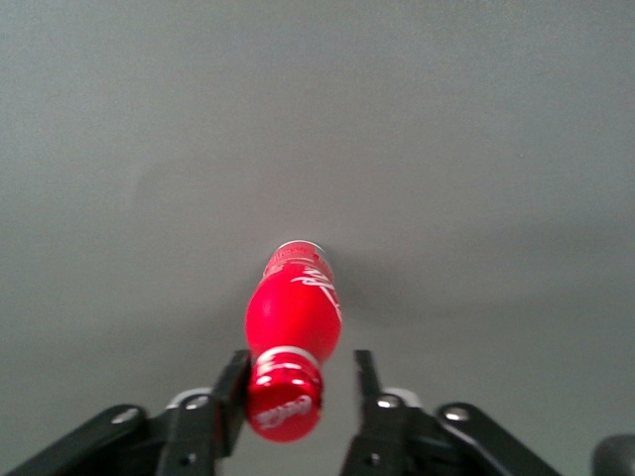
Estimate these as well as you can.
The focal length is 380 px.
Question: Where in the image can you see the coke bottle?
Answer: 291,332

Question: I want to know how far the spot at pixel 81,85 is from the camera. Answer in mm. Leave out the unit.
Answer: 288

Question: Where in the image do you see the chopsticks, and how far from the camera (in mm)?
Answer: chopsticks not visible

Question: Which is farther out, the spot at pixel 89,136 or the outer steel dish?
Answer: no outer steel dish in view

